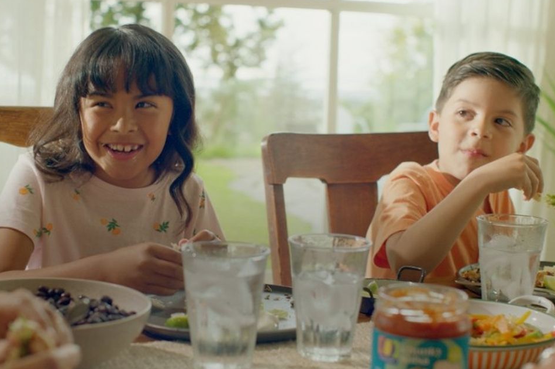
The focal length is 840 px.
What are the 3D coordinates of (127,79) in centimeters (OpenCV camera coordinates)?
(-28, -20, 159)

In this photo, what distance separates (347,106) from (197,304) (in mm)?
2974

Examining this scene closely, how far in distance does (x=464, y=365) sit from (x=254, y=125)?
9.95 ft

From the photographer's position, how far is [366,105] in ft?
12.8

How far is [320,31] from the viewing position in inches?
145

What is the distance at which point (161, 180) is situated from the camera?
1818mm

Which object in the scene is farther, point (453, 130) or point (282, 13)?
point (282, 13)

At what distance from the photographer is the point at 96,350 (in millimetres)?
877

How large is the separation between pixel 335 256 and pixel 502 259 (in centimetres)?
41

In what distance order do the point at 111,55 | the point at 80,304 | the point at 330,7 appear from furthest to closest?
1. the point at 330,7
2. the point at 111,55
3. the point at 80,304

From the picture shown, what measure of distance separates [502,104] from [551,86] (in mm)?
2080

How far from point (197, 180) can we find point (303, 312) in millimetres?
916

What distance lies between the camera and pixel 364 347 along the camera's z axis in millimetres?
1049

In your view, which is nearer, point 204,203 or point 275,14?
point 204,203

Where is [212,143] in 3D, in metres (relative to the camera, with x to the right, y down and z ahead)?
(-0.29, -0.18, 3.77)

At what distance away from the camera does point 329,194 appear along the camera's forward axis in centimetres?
192

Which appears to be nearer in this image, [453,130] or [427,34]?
[453,130]

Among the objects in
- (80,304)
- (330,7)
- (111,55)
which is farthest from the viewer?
(330,7)

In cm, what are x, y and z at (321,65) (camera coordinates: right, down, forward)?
(19, -52, 372)

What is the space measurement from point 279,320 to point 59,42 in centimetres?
216

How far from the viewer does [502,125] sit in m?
1.84

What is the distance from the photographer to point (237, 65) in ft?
12.2

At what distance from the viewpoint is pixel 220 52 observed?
365 centimetres
